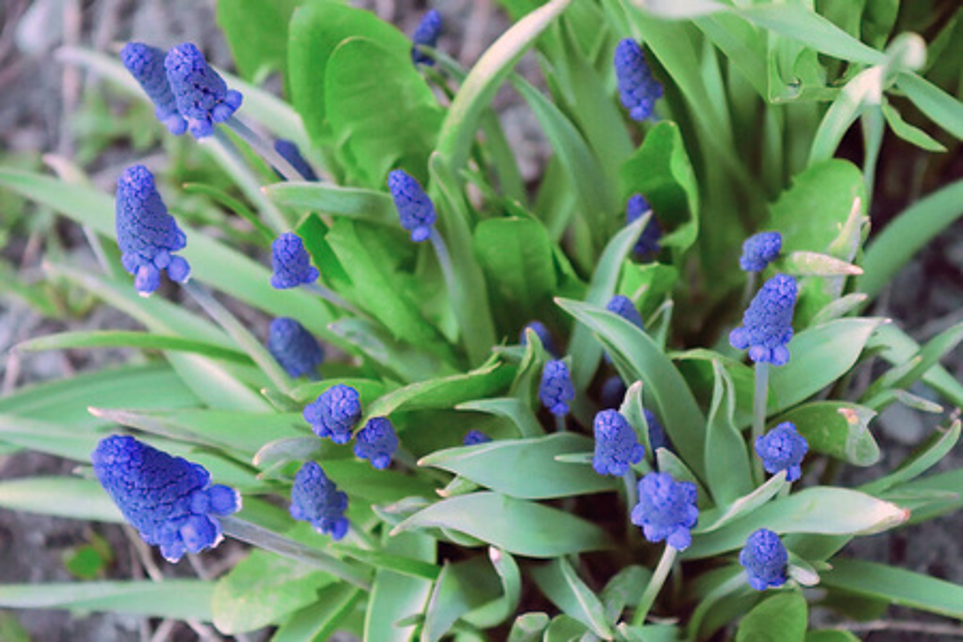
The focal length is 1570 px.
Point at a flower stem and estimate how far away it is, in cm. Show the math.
Pixel: (653, 585)
Edge pixels: (634, 625), (673, 548)
Span in pixels = √((673 - 634)² + (625 - 548)²) = 86 px
Physical span ≈ 2.3 cm
Depth = focal length · physical span / span in pixels = 1570 · 2.3 / 86 = 42.0 cm
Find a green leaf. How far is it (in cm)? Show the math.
Pixel: (510, 525)
Edge pixels: (401, 523), (608, 540)
Span in pixels = √((608 - 401)² + (540 - 523)²) = 208 px
Physical span ≈ 5.8 cm
Depth = focal length · physical span / span in pixels = 1570 · 5.8 / 208 = 43.8 cm
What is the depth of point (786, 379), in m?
0.442
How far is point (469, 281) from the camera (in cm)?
48.0
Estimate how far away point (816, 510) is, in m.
0.417
